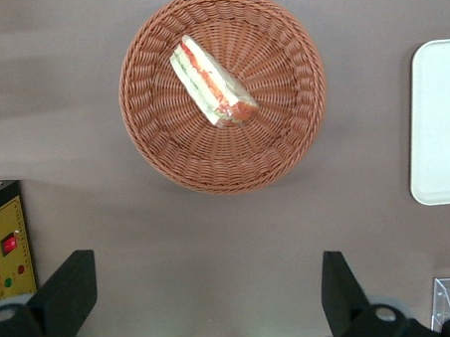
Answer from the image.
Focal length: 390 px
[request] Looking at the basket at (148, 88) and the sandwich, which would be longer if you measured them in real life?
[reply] the basket
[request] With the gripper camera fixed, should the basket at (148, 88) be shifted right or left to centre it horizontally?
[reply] right
